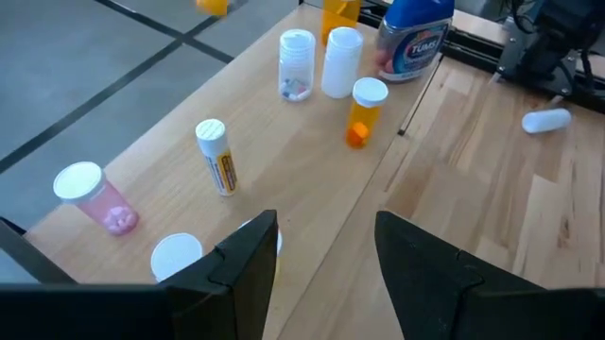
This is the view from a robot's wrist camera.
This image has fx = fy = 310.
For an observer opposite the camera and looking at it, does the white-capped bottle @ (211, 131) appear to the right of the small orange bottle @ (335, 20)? Yes
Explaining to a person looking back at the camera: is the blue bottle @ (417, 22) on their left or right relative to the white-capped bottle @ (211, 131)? Left
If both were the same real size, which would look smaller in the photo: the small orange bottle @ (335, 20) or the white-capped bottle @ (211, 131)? The small orange bottle
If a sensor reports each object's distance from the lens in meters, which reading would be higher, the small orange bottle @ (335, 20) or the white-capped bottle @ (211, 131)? The small orange bottle
